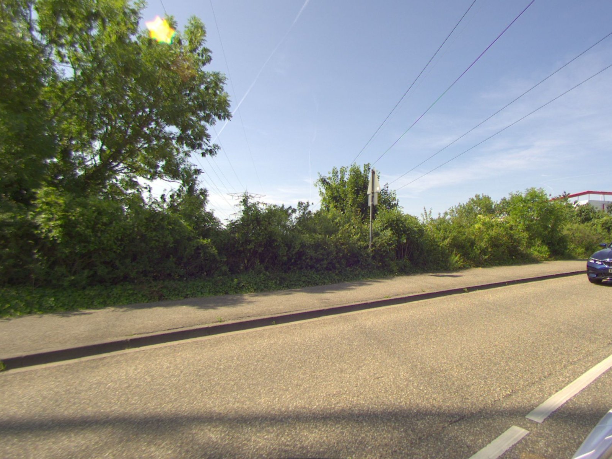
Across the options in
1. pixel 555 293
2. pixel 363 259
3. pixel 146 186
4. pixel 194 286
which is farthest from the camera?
pixel 146 186

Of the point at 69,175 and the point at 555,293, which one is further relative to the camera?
the point at 69,175

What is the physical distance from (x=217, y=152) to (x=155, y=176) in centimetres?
222

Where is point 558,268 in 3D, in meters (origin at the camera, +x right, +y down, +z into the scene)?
(8.93, 1.34, 13.20)

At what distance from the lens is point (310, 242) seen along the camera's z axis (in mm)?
9289

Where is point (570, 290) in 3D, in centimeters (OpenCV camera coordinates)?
(644, 143, 908)

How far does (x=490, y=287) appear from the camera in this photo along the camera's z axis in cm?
929

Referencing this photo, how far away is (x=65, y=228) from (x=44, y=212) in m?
0.42

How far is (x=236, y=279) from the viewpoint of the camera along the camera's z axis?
8260mm

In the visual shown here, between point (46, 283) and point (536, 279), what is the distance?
1177cm

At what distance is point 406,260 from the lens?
11978 mm

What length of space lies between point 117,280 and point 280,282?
326 centimetres

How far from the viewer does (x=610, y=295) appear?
8.23m

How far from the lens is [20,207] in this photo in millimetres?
7516

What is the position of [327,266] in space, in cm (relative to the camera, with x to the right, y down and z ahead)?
(55, 89, 967)

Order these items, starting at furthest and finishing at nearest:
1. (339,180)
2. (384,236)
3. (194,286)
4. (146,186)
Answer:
(339,180)
(146,186)
(384,236)
(194,286)

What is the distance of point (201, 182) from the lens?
12.6 metres

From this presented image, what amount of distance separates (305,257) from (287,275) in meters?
0.65

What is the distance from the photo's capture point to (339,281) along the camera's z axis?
9471 millimetres

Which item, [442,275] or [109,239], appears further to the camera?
[442,275]

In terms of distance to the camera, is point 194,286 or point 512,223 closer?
point 194,286

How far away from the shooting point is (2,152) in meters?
7.25

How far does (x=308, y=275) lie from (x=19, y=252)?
5547 mm
